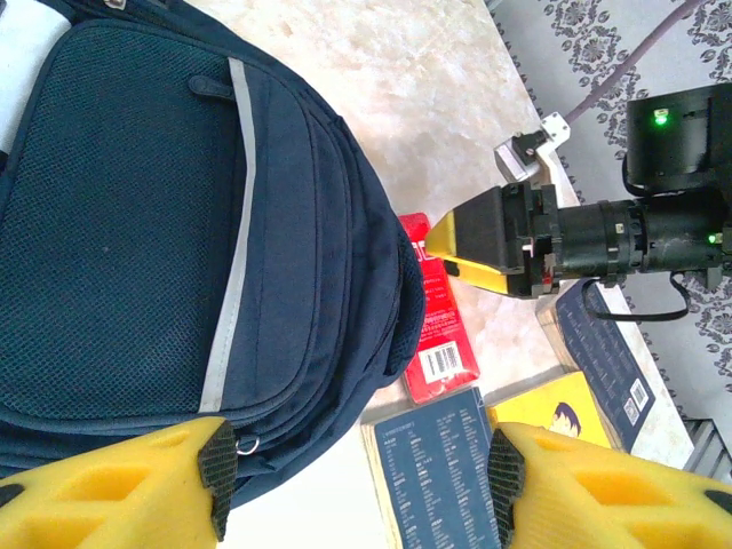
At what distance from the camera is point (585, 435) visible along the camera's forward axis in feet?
1.500

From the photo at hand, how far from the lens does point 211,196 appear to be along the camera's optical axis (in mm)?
265

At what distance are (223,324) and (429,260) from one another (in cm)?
22.8

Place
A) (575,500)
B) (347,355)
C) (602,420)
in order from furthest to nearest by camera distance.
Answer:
(602,420)
(347,355)
(575,500)

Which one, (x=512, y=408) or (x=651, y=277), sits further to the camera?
(x=651, y=277)

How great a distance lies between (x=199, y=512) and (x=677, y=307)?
73.7cm

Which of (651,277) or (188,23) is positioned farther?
(651,277)

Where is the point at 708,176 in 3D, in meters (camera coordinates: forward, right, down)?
(0.282, 0.222, -0.064)

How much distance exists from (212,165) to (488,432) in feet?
1.036

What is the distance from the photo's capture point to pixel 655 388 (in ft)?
1.931

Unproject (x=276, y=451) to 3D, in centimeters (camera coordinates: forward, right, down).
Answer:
(24.8, -4.5, 9.5)

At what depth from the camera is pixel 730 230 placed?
10.69 inches

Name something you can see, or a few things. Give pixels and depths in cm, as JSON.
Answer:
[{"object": "bag", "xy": [137, 229], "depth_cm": 23.6}]

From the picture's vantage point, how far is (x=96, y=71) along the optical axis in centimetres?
25.6

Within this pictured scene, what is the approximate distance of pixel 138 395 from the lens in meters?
0.205

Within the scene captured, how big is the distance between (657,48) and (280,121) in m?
0.552

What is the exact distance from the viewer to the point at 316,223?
282mm

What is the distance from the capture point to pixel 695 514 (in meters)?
0.058
